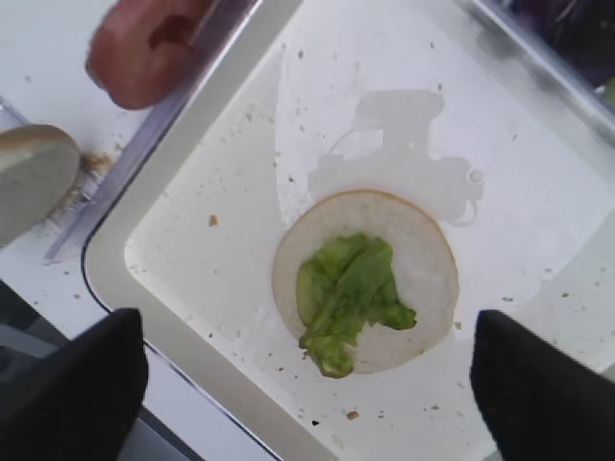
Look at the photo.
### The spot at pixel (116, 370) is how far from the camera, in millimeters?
103 millimeters.

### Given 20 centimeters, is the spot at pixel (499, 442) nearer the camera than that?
Yes.

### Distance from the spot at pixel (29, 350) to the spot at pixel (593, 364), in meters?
0.479 meters.

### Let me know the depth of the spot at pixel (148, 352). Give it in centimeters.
29.4 centimeters.

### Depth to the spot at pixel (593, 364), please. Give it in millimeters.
242 millimeters.

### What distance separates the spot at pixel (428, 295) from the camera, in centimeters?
23.5 centimeters.

